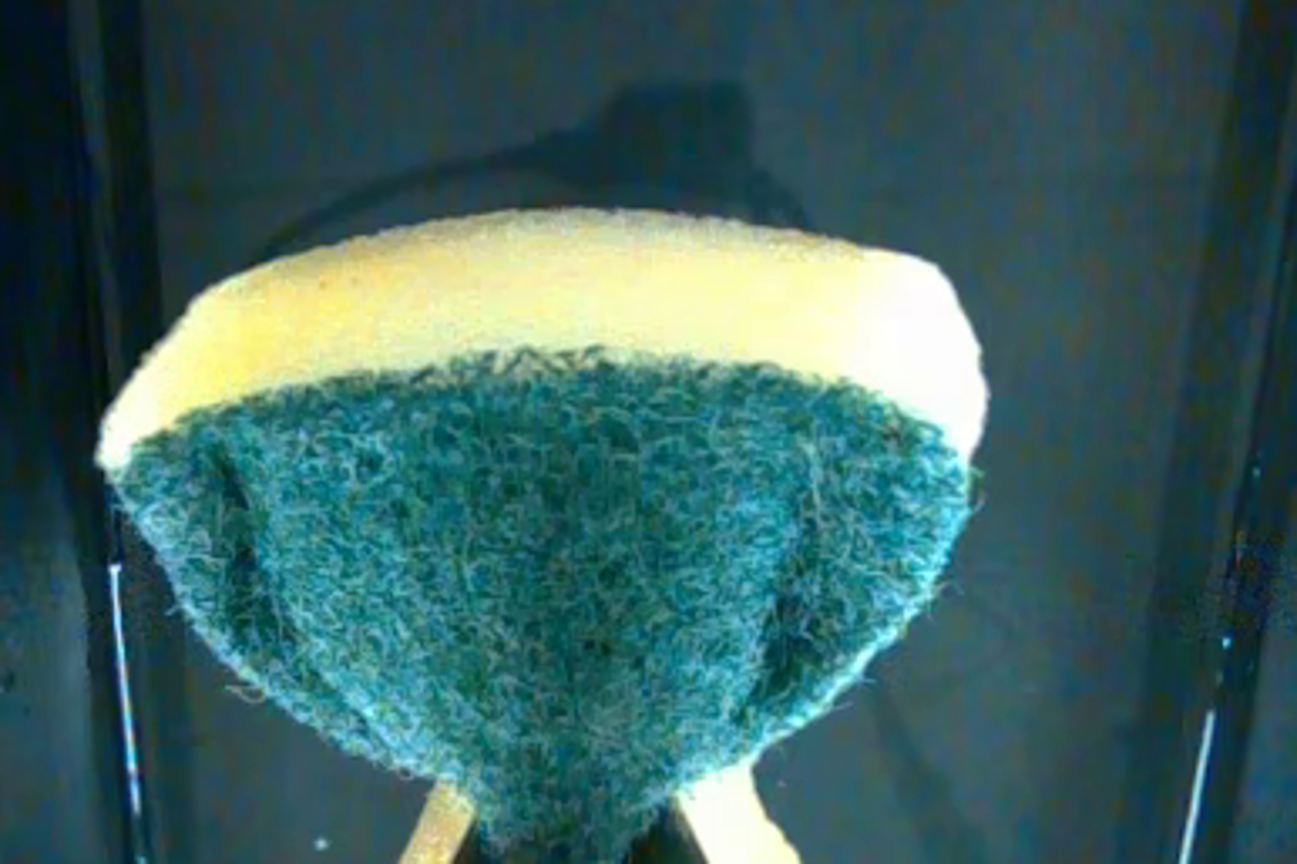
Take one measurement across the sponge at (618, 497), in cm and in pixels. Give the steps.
Actual span: about 4.4 cm
Edge pixels: (319, 251), (845, 685)
Span in pixels = sqrt((845 - 319)^2 + (685 - 251)^2) = 682 px
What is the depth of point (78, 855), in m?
0.170
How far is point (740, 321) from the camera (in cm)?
6.0
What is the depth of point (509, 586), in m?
0.067
